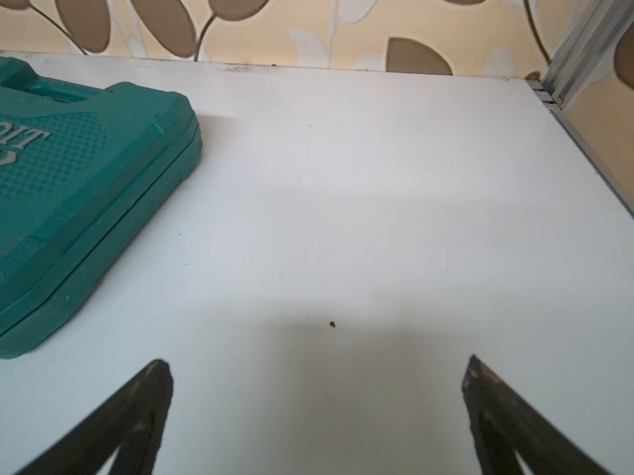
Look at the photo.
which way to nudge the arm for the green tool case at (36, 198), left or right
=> Left
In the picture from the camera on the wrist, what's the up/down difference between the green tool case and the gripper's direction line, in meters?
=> Up: 0.03 meters
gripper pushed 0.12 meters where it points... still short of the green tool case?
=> No
